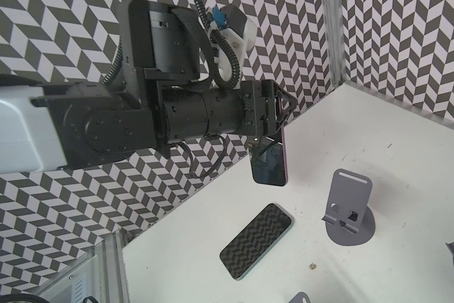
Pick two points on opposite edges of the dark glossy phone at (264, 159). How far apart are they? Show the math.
True size ~ 6.1 cm
Edges: (250, 162), (285, 157)
Size in the image = sqrt((285 - 250)**2 + (162 - 157)**2) = 35 px
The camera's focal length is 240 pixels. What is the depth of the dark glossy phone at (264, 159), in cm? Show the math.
Depth = focal length * true size / size in the image = 240 * 6.1 / 35 = 41.8 cm
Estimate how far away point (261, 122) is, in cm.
32.7
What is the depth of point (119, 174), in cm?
55.2
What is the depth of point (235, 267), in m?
0.440
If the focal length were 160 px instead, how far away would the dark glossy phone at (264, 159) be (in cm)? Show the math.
Depth = focal length * true size / size in the image = 160 * 6.1 / 35 = 27.9 cm
